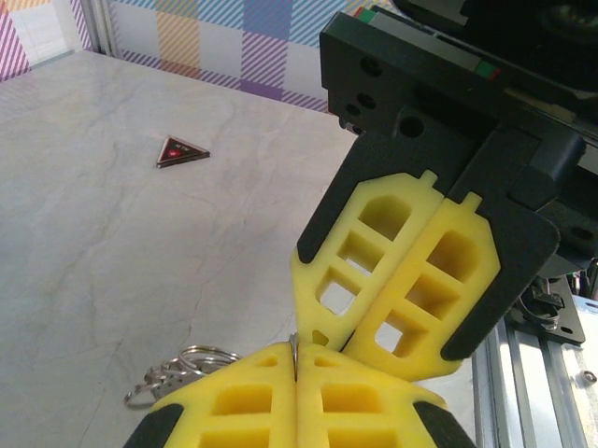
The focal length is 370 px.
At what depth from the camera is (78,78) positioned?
597mm

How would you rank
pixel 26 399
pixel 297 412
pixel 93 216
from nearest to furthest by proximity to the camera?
pixel 297 412 < pixel 26 399 < pixel 93 216

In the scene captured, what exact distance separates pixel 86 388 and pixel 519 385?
1.122ft

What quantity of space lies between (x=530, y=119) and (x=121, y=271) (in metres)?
0.34

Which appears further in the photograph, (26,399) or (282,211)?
(282,211)

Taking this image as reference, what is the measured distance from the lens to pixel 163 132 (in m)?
0.52

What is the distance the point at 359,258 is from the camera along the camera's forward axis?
104 mm

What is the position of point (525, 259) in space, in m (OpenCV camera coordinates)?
(0.054, 0.008, 0.085)

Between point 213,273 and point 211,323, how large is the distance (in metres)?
0.05

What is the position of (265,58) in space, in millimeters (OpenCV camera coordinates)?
(-52, -311, 679)

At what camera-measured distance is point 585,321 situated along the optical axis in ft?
1.20

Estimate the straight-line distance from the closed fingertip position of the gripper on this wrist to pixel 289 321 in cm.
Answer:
23.4

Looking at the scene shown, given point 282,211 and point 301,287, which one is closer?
point 301,287

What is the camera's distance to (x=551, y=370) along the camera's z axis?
0.32m

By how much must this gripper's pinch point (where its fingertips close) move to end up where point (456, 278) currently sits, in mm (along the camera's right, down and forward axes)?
(41, -21, 1)

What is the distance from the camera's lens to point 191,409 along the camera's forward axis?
62 millimetres

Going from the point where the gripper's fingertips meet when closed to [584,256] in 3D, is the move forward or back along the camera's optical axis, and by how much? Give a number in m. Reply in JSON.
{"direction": "forward", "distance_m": 0.023}

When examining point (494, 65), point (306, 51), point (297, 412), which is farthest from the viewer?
point (306, 51)

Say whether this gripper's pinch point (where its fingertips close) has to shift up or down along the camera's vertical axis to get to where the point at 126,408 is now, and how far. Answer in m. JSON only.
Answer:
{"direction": "down", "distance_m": 0.093}

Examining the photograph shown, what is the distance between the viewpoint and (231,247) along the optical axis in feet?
1.23

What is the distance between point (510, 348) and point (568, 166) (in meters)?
0.31

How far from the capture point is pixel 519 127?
0.09 metres

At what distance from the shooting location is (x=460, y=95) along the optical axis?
8.9 centimetres

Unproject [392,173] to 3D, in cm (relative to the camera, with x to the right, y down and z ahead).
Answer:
(2.6, -1.3, 9.5)

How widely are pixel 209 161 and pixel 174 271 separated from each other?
0.18m

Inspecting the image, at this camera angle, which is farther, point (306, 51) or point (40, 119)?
point (306, 51)

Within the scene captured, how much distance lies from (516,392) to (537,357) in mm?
50
